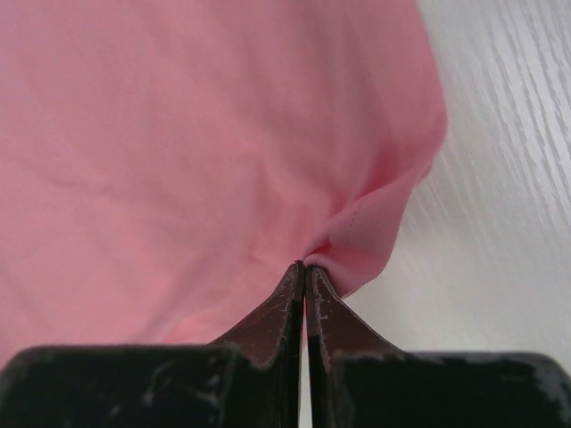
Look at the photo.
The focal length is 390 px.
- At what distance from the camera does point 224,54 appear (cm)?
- Estimated at 15.9 centimeters.
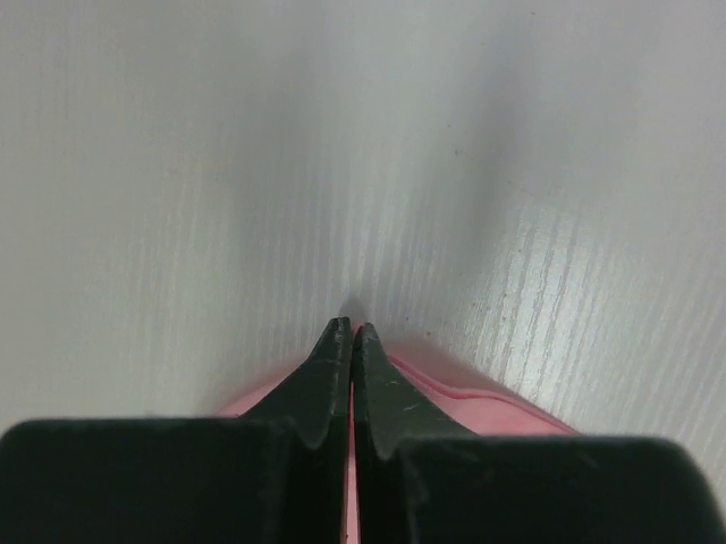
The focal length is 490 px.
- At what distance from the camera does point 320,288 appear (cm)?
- Estimated at 14.3 centimeters.
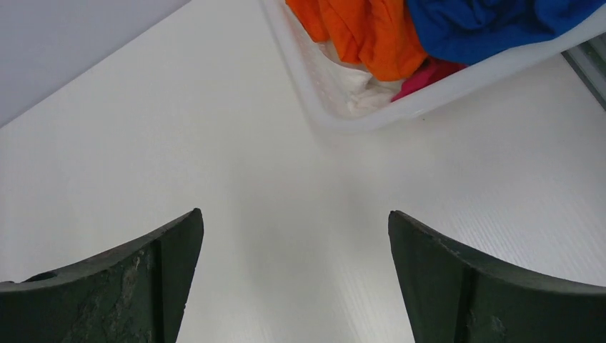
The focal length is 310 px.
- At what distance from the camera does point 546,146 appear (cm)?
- Estimated at 27.6 centimeters.
